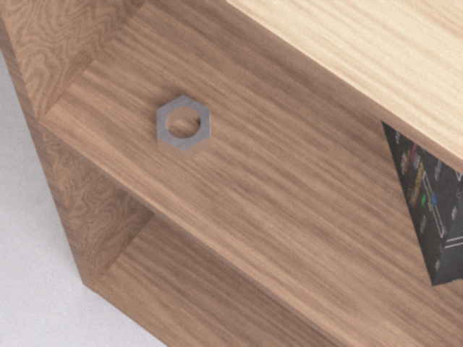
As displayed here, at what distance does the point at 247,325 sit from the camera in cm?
98.9

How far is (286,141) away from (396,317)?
103 mm

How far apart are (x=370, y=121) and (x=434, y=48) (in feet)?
0.909

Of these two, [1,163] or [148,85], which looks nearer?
[148,85]

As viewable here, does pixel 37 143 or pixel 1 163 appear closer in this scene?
pixel 37 143

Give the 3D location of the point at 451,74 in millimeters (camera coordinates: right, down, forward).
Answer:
(68, -30, 476)

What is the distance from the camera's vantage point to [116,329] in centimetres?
100.0

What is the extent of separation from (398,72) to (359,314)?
0.857 feet

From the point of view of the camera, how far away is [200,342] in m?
0.985

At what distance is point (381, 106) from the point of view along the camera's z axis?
1.552ft

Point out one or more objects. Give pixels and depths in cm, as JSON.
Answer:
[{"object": "nut", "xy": [179, 112], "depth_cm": 75.1}]

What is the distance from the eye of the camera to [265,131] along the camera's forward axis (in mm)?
755

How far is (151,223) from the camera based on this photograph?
101.7 cm

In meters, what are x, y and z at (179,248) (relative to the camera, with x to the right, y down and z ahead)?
(-0.034, 0.049, 1.010)

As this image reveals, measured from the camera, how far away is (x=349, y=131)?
754 millimetres

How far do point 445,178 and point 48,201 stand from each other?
45.1 cm

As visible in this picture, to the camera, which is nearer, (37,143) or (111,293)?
(37,143)

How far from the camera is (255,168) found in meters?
0.748
